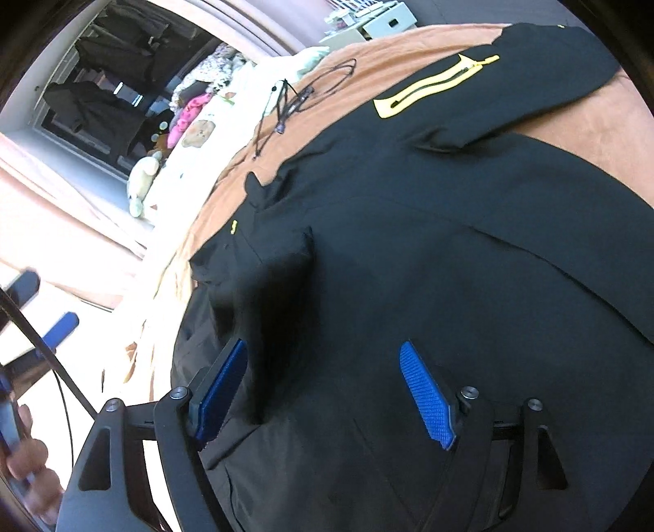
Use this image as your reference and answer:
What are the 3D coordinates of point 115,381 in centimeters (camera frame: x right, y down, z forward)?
(-78.7, 39.1, 70.1)

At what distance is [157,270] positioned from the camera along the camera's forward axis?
78.1 cm

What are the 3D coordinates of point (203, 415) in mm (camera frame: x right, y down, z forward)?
(-34, 39, 62)

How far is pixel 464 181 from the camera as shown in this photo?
13.0 centimetres

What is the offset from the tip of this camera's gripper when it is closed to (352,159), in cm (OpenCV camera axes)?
(2.7, -14.1, 7.8)

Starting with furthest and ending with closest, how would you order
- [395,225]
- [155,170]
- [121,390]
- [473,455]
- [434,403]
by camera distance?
[155,170] > [121,390] > [395,225] > [434,403] > [473,455]

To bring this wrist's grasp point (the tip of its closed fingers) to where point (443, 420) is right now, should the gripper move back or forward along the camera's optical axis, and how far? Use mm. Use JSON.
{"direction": "back", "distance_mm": 68}

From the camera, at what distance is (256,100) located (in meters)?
0.692

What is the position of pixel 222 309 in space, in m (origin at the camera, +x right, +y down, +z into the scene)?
(-0.066, 0.020, 0.165)

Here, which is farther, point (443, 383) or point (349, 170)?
point (349, 170)

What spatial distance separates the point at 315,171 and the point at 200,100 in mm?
1444

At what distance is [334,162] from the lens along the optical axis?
0.731ft

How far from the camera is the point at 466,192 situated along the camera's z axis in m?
0.125

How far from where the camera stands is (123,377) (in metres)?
0.724

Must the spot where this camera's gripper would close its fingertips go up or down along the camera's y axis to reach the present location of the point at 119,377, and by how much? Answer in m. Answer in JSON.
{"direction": "down", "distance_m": 0.338}

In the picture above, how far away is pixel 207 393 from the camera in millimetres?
71

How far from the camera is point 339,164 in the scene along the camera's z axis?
0.217 m

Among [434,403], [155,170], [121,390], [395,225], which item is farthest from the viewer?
[155,170]

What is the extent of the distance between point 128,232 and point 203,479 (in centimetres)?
155.8

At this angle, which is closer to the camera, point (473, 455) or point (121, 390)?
point (473, 455)

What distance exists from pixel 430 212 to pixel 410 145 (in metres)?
0.072

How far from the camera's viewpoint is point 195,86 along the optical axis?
3.528 feet

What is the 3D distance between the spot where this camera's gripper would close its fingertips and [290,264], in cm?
6.2

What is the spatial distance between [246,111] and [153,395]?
2.828 feet

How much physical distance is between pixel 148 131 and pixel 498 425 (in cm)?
196.4

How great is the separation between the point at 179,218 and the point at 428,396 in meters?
0.869

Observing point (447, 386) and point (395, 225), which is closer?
point (447, 386)
